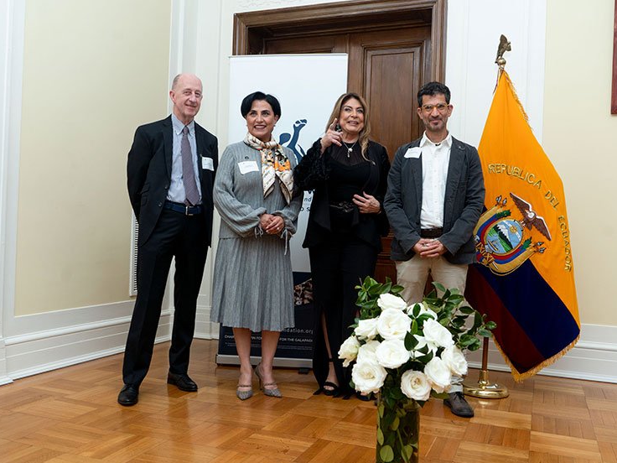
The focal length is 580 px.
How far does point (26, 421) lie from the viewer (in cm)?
248

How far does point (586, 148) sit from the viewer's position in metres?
3.61

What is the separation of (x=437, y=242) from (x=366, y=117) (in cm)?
78

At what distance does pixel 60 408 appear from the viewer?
266cm

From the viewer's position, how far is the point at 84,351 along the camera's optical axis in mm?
3633

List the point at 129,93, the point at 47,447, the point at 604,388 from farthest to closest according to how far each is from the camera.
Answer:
the point at 129,93 → the point at 604,388 → the point at 47,447

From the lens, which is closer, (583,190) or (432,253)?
(432,253)

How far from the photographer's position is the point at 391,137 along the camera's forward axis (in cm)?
424

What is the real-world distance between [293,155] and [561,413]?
1906mm

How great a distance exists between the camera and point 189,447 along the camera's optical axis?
7.22 ft

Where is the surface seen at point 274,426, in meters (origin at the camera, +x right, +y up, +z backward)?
(-0.14, -0.83, -2.48)

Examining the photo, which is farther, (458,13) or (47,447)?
(458,13)

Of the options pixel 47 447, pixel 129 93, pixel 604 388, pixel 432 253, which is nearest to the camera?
pixel 47 447

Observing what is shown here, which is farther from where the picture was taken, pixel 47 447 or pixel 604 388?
pixel 604 388

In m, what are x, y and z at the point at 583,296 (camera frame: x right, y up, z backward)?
(1.71, -0.41, -3.59)

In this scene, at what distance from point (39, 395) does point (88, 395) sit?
9.0 inches

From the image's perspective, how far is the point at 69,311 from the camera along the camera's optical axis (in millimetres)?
3539

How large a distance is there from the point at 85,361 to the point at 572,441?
9.10 ft

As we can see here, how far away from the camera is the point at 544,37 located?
369 centimetres

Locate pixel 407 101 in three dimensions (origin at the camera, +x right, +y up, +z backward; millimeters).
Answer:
(716, 940, -4209)

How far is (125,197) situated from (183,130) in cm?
114

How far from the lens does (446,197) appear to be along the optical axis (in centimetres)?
287

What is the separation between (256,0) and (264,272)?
2.49 m
